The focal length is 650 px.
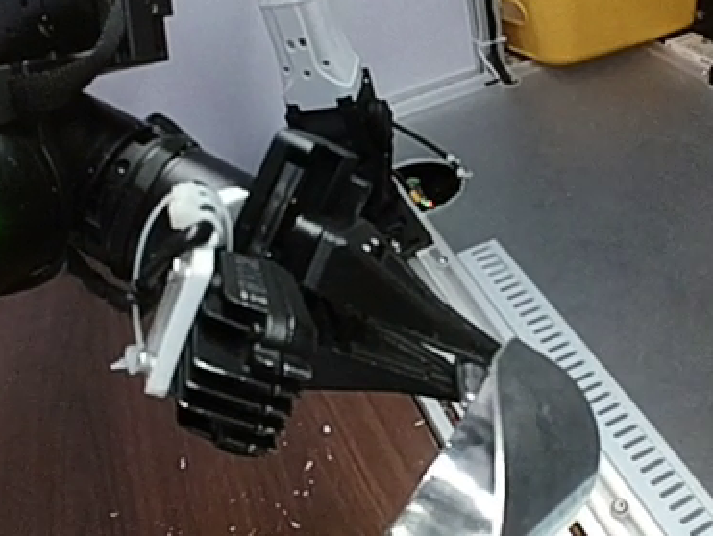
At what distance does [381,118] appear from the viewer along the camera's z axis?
55.5cm

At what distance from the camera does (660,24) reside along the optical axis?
771 millimetres

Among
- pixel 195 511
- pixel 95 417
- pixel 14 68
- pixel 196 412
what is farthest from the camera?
pixel 95 417

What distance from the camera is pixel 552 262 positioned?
0.535m

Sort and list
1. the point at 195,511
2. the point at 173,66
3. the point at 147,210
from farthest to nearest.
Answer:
the point at 173,66, the point at 195,511, the point at 147,210

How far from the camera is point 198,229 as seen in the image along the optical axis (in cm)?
15.1

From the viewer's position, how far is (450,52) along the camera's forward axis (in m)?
0.806

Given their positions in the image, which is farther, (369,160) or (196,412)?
(369,160)

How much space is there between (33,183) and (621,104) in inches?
26.80

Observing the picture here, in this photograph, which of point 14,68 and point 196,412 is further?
point 14,68

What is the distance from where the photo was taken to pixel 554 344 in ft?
1.538

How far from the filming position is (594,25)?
2.440 ft

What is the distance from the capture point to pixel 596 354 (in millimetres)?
452

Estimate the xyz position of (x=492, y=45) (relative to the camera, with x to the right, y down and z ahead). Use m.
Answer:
(0.174, -0.290, 0.794)

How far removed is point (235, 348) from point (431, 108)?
0.697m

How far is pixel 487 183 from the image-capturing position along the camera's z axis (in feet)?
2.107

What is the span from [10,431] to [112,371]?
0.390ft

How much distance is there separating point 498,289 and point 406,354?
329mm

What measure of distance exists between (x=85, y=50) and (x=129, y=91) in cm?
55.9

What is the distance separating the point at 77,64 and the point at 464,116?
24.06 inches

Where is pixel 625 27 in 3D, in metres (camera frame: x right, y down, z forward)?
(0.348, -0.316, 0.757)

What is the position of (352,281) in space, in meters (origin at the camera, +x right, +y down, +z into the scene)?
(-0.001, 0.004, 0.204)

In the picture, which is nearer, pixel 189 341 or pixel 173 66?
pixel 189 341
